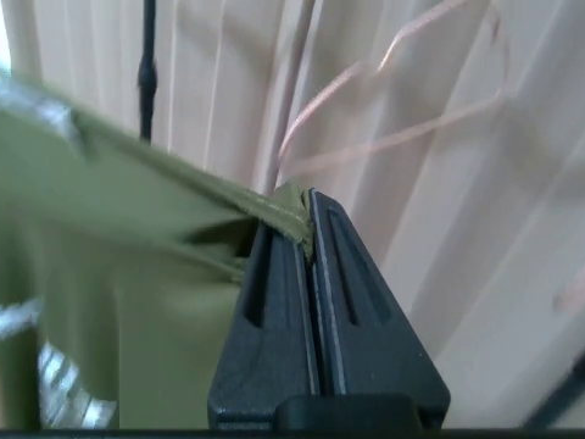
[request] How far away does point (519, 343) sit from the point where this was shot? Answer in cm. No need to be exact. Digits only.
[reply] 74
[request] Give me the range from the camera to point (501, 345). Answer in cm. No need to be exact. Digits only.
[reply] 76
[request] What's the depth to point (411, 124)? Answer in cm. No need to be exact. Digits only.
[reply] 68
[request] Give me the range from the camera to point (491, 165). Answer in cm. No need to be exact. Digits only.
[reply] 65
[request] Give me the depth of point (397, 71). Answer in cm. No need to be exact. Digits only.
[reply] 66
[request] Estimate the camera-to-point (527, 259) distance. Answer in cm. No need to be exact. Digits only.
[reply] 67
